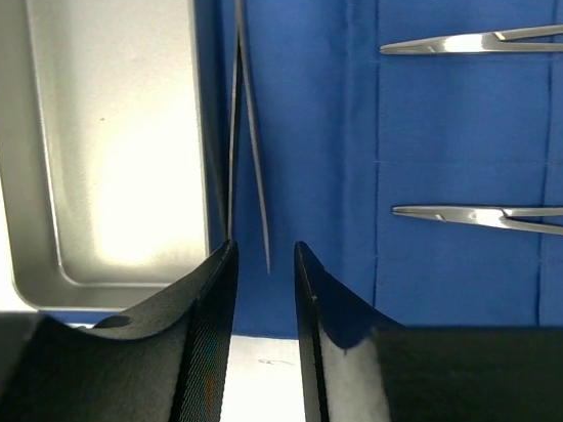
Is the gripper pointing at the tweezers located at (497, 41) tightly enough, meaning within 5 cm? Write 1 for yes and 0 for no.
0

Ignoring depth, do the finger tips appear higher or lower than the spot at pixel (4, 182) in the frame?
lower

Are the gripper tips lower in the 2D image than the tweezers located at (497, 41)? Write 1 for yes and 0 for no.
1

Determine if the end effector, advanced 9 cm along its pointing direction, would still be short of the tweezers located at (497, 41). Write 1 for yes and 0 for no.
0

